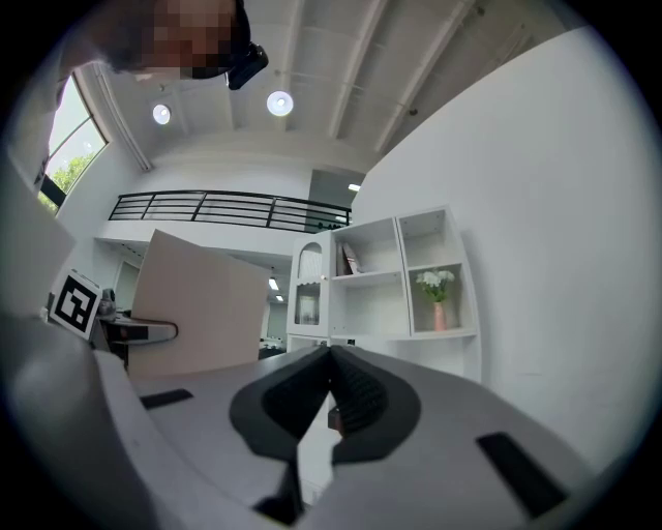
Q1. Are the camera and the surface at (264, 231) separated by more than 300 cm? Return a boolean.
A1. False

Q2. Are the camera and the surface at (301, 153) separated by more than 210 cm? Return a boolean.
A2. True

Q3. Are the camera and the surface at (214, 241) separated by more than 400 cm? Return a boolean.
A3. False

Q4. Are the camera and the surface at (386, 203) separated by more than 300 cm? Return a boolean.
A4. False

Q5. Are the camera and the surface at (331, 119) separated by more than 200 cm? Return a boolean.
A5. True

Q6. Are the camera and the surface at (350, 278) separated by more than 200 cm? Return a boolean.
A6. False

